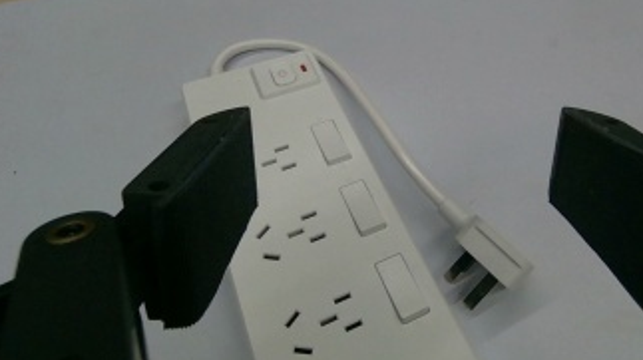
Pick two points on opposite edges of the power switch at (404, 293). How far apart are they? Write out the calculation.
Real size ≈ 2.9 cm
Opposite edges: (387, 258), (416, 317)
Size in pixels = √((416 − 387)² + (317 − 258)²) = 66 px
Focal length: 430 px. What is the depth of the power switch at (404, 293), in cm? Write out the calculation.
Depth = focal length × real size ÷ size in pixels = 430 × 2.9 ÷ 66 = 18.9 cm
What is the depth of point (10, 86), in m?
0.290
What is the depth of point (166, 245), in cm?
7.0
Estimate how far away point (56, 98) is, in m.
0.285
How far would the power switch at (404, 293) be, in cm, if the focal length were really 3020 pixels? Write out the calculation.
Depth = focal length × real size ÷ size in pixels = 3020 × 2.9 ÷ 66 = 132.7 cm
